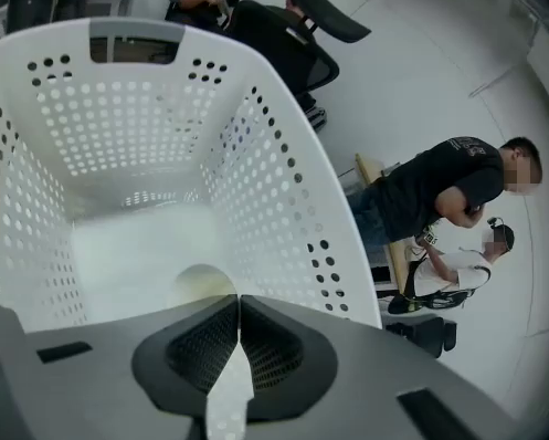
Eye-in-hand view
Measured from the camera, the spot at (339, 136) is 2.18 m away.
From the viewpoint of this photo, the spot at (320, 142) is 2.41 m away.
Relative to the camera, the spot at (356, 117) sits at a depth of 1.95 m.
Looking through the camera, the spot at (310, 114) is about 2.21 m away.
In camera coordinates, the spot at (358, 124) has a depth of 1.96 m.
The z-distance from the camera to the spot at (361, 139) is 1.99 m.
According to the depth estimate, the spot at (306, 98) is 2.14 m from the camera.
